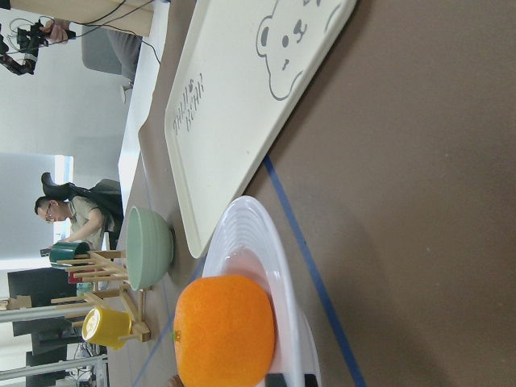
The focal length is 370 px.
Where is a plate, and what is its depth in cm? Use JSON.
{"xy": [246, 247], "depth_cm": 23.1}
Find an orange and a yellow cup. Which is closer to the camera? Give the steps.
Orange: at (224, 318), depth ≈ 18.6 cm
Yellow cup: at (105, 326), depth ≈ 71.1 cm
Depths: 18.6 < 71.1
Answer: orange
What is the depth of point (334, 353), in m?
0.253
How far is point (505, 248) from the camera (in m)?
0.160
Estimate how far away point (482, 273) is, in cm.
16.9
